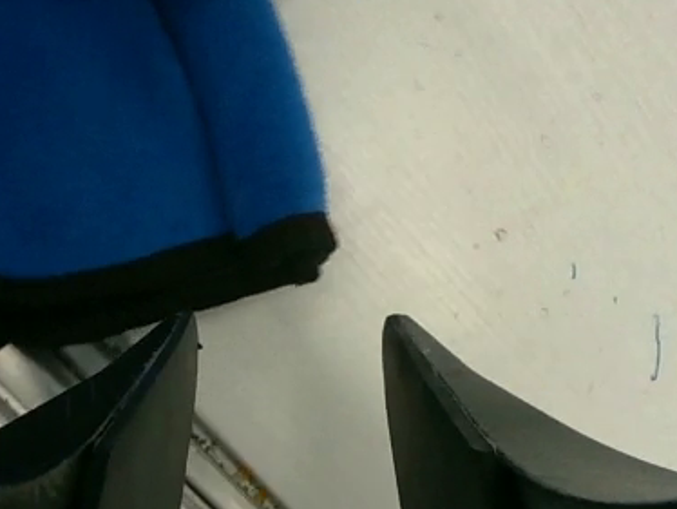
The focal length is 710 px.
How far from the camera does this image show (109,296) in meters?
0.194

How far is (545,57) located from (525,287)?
7.9 cm

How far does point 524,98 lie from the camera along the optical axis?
0.245 m

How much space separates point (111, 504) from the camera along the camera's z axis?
0.264 feet

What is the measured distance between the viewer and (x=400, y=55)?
0.765 ft

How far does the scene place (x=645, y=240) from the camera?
0.260 m

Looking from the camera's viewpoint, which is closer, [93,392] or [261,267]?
[93,392]

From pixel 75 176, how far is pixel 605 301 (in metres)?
0.184

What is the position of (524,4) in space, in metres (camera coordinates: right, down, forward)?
(0.062, -0.084, 0.243)

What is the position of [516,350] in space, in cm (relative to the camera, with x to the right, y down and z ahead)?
(6.1, 3.3, 25.1)

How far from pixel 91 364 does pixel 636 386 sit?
0.190m

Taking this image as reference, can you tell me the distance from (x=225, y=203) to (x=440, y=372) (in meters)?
0.104

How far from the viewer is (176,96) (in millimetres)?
197

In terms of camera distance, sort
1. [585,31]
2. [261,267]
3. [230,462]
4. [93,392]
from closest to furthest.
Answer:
[93,392], [261,267], [230,462], [585,31]

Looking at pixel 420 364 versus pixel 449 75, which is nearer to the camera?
pixel 420 364

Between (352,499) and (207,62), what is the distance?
14.8 centimetres

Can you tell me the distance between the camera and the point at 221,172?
0.642 ft

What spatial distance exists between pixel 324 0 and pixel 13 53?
9.6 centimetres

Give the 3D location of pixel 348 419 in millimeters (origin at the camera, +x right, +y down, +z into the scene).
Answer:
(3, 55, 237)

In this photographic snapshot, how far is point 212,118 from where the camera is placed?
195 mm

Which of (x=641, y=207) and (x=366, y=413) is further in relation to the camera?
(x=641, y=207)

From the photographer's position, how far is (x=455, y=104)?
9.41 inches

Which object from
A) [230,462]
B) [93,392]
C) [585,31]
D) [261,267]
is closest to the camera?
[93,392]
